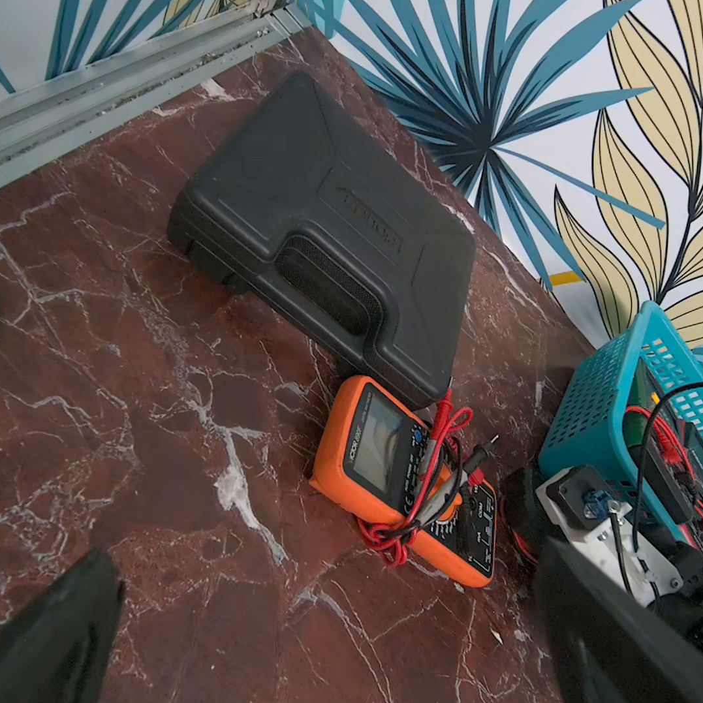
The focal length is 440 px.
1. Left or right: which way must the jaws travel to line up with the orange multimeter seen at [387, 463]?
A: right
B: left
A
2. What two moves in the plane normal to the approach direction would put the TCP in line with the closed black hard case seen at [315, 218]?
10 millimetres to the left, then 4 millimetres up.
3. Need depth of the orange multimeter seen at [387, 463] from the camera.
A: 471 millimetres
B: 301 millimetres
B
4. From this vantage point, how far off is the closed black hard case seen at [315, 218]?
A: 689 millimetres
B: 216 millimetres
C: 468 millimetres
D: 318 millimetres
D
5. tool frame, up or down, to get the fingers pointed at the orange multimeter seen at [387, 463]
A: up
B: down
B
